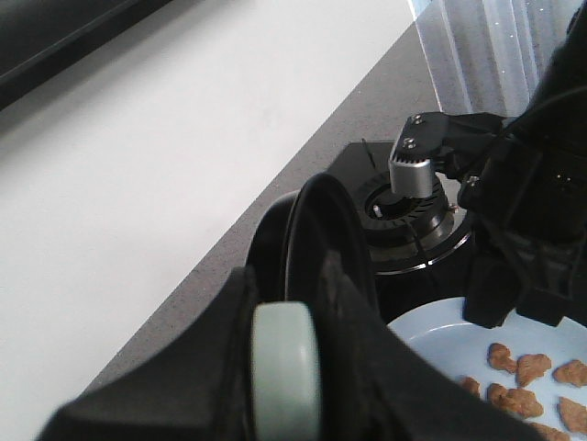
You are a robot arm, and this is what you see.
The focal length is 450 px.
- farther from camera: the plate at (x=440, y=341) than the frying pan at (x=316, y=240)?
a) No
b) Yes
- b
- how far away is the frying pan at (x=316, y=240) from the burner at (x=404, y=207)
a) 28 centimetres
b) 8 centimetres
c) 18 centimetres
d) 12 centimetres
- a
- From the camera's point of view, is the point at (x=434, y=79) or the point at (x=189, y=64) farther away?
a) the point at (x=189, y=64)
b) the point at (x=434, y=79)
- b
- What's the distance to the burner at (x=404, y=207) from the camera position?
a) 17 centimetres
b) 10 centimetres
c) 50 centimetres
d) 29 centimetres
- c
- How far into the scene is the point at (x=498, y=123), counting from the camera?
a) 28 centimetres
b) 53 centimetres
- a
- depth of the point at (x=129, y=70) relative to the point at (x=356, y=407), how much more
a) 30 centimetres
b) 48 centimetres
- b
